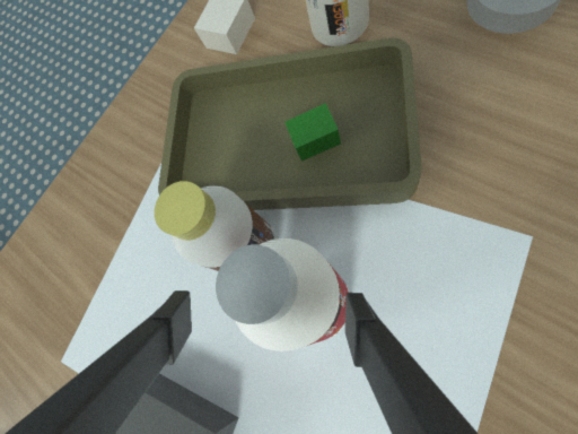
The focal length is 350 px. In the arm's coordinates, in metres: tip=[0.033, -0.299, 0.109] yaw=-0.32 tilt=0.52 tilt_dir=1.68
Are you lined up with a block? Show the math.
Block: pixel (176, 413)
Going straight down, the gripper lands at: (288, 314)
Error right in the picture ≈ -0.084 m
Error up in the picture ≈ -0.061 m
Picture right, in the arm's axes = (cos(yaw), sin(yaw)) = (cos(-0.32), sin(-0.32)) = (0.949, -0.315)
Picture up, in the arm's axes = (-sin(yaw), cos(yaw)) = (0.315, 0.949)
Move = error right · picture right + error up · picture up = -0.084 · (0.949, -0.315) + (-0.061) · (0.315, 0.949) = (-0.099, -0.031) m
Target = tip + move = (0.033, -0.299) + (-0.099, -0.031) = (-0.066, -0.330) m
Length of the move = √((-0.099)² + (-0.031)²) = 0.104 m
Lined up (within 0.02 m)? 0.104 ≥ 0.02, so no
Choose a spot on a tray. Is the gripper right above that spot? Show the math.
Tray: pixel (256, 144)
Going straight down, the gripper lands at: (288, 314)
Error right in the picture ≈ -0.051 m
Error up in the picture ≈ 0.147 m
Picture right, in the arm's axes = (cos(yaw), sin(yaw)) = (cos(-0.32), sin(-0.32)) = (0.949, -0.315)
Picture up, in the arm's axes = (-sin(yaw), cos(yaw)) = (0.315, 0.949)
Move = error right · picture right + error up · picture up = -0.051 · (0.949, -0.315) + 0.147 · (0.315, 0.949) = (-0.002, 0.156) m
Target = tip + move = (0.033, -0.299) + (-0.002, 0.156) = (0.031, -0.143) m
Length of the move = √((-0.002)² + 0.156²) = 0.156 m
Lined up (within 0.02 m)? 0.156 ≥ 0.02, so no
